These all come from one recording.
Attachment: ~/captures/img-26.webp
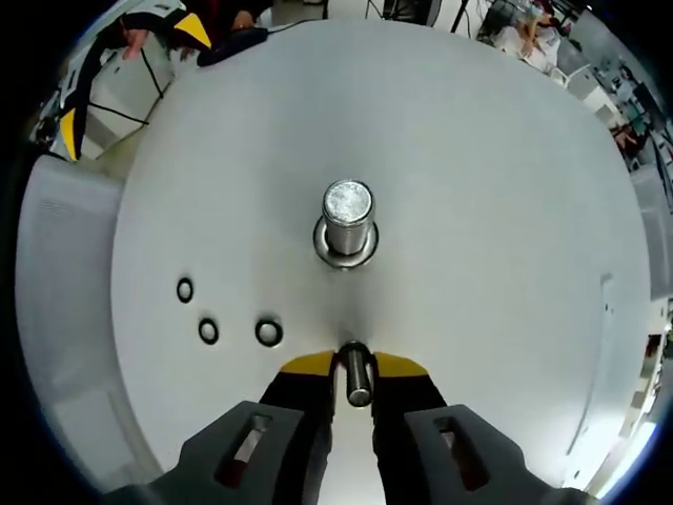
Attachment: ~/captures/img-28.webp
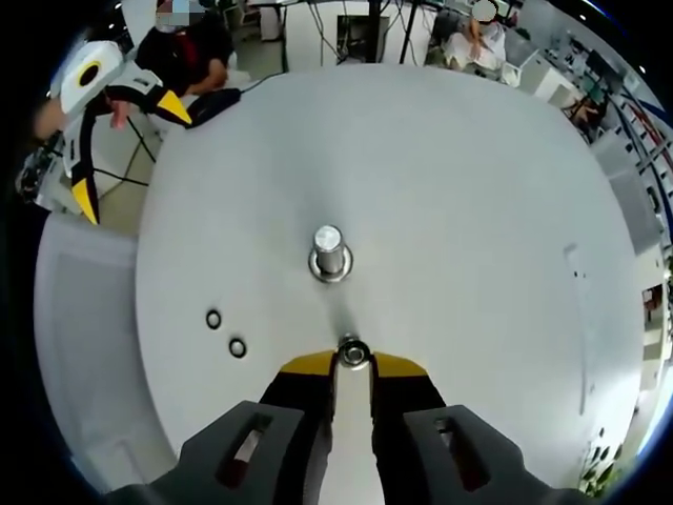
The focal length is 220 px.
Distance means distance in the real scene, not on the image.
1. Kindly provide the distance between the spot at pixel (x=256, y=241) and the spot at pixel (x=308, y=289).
about 7.1cm
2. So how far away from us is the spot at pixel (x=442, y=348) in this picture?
about 17.4cm
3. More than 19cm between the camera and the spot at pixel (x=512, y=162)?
yes
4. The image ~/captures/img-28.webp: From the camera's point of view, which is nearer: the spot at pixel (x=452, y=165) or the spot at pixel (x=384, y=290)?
the spot at pixel (x=384, y=290)
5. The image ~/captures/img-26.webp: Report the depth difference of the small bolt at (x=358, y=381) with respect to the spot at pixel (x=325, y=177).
about -6.5cm
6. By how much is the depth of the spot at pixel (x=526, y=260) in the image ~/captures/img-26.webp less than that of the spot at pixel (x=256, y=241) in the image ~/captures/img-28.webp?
6.5cm
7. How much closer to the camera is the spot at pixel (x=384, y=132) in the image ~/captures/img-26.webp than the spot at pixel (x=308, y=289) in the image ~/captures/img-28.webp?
3.5cm
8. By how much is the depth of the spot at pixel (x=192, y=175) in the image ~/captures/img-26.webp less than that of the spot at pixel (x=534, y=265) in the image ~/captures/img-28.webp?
4.7cm
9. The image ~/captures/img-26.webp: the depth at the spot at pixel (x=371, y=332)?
about 13.1cm
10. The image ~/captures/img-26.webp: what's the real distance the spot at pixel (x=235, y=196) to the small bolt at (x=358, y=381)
about 14.4cm
